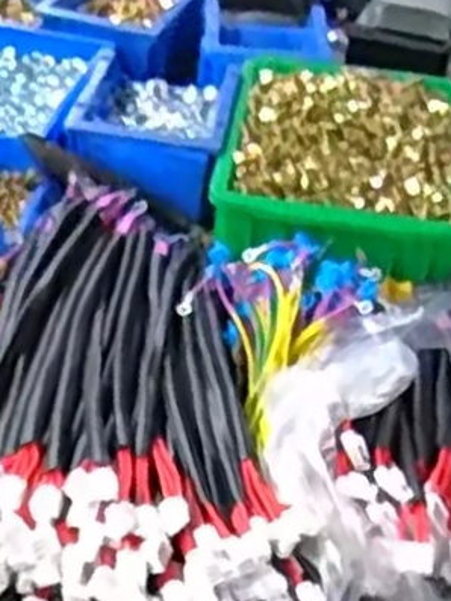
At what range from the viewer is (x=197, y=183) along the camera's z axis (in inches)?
31.19

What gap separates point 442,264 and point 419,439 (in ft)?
0.573

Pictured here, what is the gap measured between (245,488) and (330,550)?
0.174ft

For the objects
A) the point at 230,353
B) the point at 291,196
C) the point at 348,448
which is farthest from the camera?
the point at 291,196

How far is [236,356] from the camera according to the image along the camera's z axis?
0.642 meters

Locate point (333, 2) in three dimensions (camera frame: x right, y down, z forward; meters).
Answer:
(0.133, -0.371, 1.405)

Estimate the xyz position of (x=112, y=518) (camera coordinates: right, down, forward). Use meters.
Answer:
(-0.051, 0.100, 0.488)

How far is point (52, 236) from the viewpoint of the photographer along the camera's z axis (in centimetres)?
69.7

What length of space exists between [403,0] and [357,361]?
0.498 meters

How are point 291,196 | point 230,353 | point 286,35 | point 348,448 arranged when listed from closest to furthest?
point 348,448, point 230,353, point 291,196, point 286,35

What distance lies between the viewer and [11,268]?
0.681 m

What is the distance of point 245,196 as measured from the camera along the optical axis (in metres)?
0.737

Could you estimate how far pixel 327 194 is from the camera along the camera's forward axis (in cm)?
75.1

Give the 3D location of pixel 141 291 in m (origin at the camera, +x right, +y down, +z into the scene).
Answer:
(-0.052, -0.005, 0.666)

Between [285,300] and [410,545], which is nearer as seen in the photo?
[410,545]

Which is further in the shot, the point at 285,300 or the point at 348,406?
the point at 285,300

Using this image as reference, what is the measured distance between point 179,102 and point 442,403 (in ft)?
1.289

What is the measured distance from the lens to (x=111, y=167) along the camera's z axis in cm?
79.0

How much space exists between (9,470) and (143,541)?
0.078 m

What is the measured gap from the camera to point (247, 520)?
1.687 ft

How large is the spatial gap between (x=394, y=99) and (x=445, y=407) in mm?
327

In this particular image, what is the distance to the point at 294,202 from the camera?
2.417 feet

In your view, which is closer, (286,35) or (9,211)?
(9,211)
